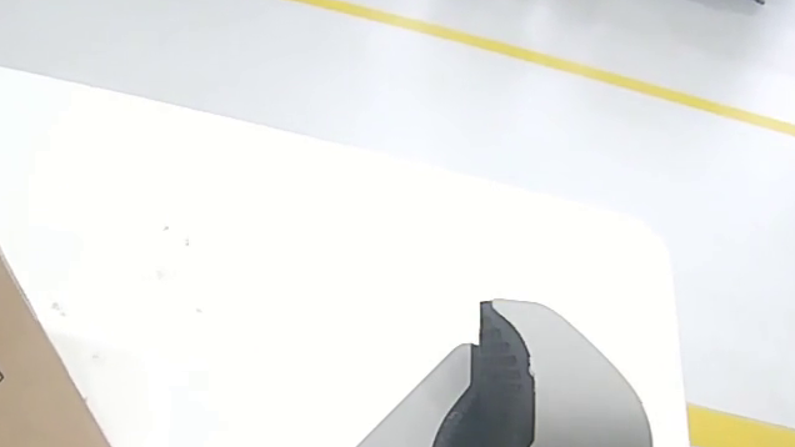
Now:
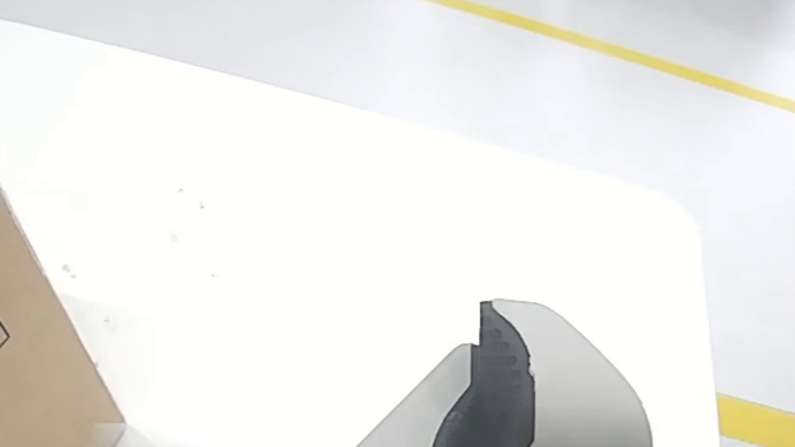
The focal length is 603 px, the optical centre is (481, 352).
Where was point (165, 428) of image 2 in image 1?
out of view
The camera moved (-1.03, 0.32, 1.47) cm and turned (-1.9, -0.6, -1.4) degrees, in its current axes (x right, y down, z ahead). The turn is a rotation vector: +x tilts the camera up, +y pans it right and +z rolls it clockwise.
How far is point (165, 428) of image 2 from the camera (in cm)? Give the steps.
Match in image 1: out of view, so can't triangulate
Depth by eye ~ 30.3 cm
